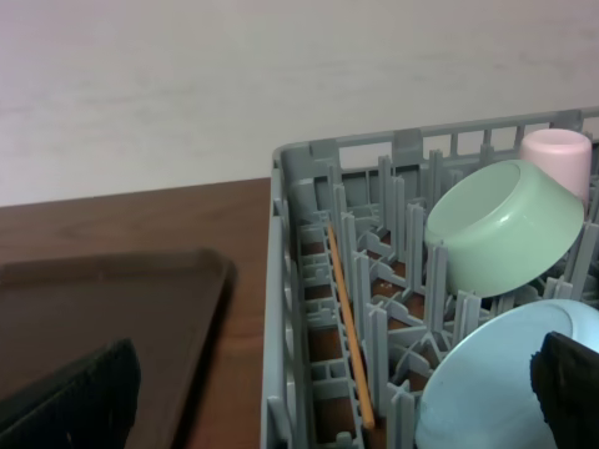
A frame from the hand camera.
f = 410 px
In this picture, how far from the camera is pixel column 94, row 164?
0.617 m
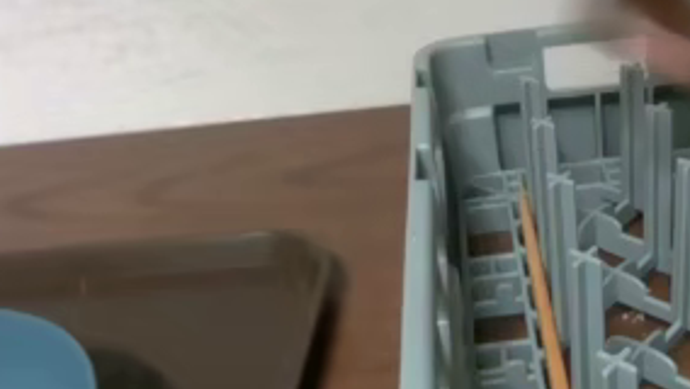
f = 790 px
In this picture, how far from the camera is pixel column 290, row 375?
0.372 m
